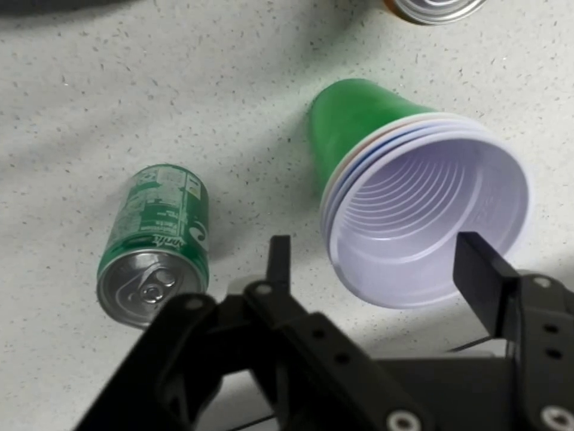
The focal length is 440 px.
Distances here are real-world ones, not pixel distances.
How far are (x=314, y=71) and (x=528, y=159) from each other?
18.9 centimetres

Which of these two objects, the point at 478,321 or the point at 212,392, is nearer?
the point at 212,392

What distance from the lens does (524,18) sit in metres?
0.28

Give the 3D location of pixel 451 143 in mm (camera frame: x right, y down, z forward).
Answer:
(82, -36, 216)

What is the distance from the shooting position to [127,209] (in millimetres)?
258

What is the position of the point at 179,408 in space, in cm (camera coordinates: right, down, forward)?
(-2.3, 4.1, 9.4)

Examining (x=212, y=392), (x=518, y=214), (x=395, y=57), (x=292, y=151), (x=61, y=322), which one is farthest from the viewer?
(x=61, y=322)

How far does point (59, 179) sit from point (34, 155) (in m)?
0.02

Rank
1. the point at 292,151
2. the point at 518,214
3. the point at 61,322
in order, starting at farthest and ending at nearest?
the point at 61,322
the point at 292,151
the point at 518,214

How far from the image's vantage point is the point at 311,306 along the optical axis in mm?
400

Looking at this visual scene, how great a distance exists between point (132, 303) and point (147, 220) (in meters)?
0.04

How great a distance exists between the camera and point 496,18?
0.28 meters

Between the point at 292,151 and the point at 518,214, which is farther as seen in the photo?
the point at 292,151

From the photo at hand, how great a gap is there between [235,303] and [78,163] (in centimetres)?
22.2

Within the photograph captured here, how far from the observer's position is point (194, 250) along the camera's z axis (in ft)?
0.77

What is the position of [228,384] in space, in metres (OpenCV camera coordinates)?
(-0.059, 0.170, 0.444)

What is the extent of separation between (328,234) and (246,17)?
0.486 ft

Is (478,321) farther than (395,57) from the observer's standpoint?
Yes

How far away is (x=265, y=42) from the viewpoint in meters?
0.27

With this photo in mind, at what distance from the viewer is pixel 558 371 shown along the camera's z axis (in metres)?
0.08

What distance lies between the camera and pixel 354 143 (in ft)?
0.66

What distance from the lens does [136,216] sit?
0.25 metres

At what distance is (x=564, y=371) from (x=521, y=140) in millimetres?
295
